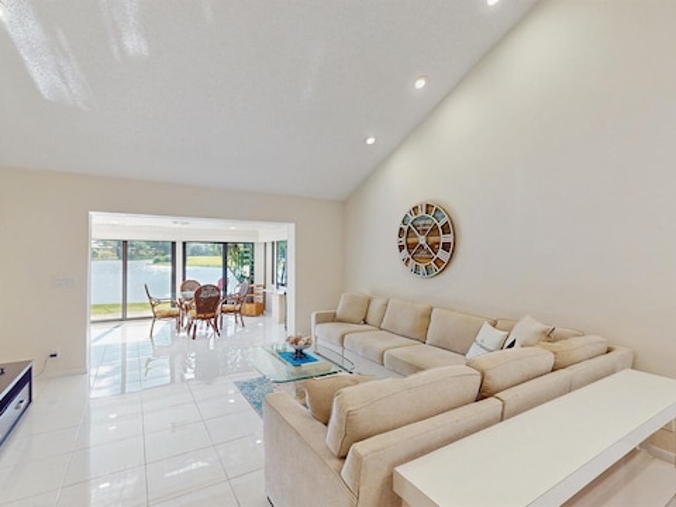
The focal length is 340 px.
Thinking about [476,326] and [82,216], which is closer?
[476,326]

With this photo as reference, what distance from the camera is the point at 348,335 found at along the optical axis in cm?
438

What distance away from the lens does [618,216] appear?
278 cm

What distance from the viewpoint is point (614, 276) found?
2.82 meters

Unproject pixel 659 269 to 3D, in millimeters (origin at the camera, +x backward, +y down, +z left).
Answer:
(-2562, 123, -2432)

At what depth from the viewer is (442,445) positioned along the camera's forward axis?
4.57ft

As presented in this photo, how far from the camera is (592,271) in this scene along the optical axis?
2963mm

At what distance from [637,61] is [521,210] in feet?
4.70

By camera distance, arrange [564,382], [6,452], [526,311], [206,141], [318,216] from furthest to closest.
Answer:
[318,216] > [206,141] > [526,311] > [6,452] > [564,382]

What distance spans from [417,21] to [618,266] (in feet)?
9.11

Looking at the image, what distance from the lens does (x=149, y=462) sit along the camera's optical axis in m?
2.42

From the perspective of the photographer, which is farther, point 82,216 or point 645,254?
point 82,216

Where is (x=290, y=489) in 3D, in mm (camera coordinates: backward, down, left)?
(-1714, 1193, 238)

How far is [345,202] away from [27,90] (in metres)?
4.38

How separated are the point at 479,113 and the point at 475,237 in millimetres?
1419

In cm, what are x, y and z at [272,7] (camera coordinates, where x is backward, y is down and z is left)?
(-278, -202, 54)

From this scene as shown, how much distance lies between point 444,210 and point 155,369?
13.7 feet

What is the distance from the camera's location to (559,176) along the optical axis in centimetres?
319

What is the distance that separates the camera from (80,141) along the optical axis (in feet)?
12.4

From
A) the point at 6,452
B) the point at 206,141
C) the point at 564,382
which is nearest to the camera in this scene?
the point at 564,382

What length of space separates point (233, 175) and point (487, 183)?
3375 mm

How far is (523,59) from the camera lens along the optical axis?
3461mm

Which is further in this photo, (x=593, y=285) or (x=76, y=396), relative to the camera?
(x=76, y=396)
